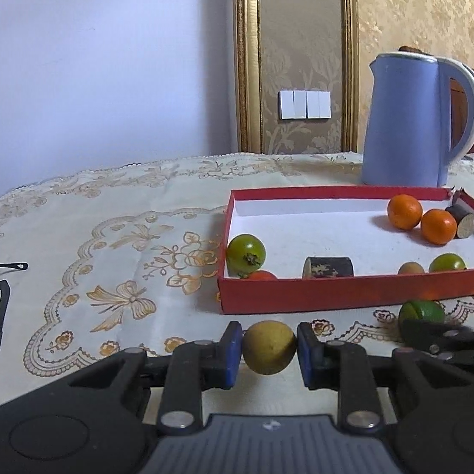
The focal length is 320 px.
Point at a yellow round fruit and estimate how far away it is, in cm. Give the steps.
Position in the image: (269, 347)
Edges: (269, 320), (269, 375)
Size in the image = 375 − 320 = 55 px
Actual size ≈ 2.5 cm
Depth = focal length × actual size ÷ size in the image = 320 × 2.5 ÷ 55 = 14.5 cm
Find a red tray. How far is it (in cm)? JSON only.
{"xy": [377, 290], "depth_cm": 23.1}
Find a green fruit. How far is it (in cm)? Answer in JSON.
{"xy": [421, 312], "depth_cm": 19.6}
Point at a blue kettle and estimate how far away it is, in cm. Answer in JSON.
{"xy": [412, 119], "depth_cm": 41.0}
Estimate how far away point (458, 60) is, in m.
1.05
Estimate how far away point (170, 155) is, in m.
0.93
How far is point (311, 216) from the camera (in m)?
0.38
